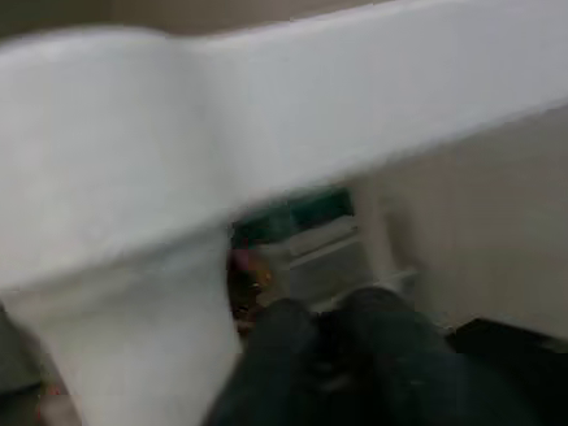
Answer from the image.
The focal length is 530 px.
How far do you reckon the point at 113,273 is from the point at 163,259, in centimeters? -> Approximately 1.1 cm.
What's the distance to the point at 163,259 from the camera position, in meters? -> 0.121 m or so.
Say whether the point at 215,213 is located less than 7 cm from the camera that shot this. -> no
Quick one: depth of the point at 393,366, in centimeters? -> The camera is 6.9 cm from the point at 393,366.
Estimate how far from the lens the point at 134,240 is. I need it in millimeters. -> About 112 mm.
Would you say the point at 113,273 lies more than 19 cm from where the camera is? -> no
